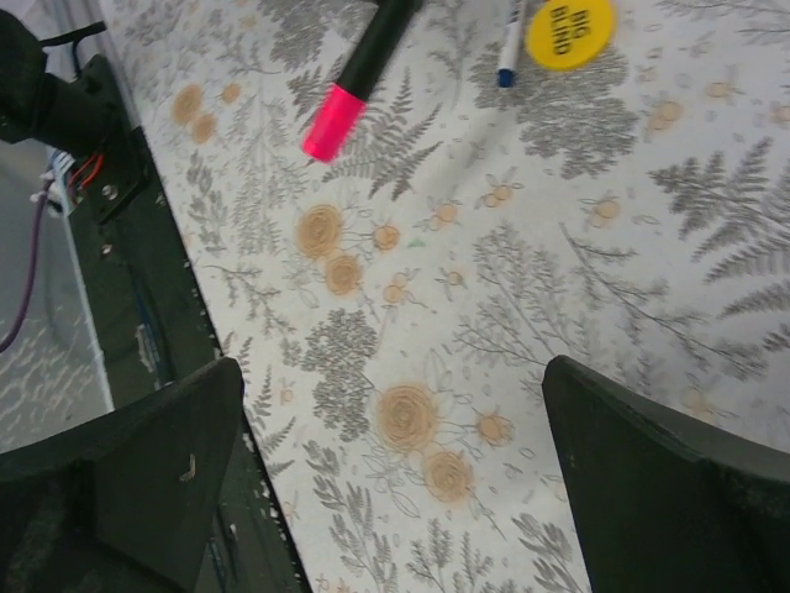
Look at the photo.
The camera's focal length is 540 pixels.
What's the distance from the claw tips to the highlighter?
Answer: roughly 126 millimetres
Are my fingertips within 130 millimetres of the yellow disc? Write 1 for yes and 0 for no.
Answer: 0
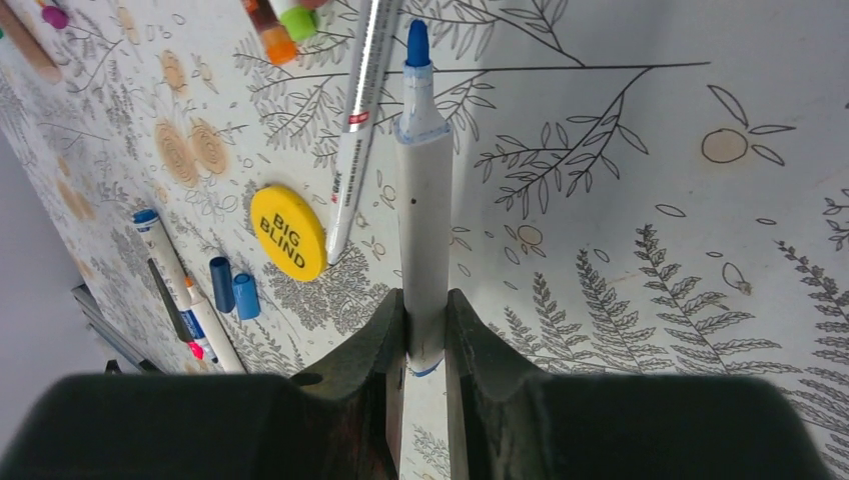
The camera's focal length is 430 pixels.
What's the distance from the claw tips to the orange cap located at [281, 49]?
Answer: roughly 102 millimetres
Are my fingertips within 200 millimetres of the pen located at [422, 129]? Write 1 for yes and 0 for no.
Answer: 1
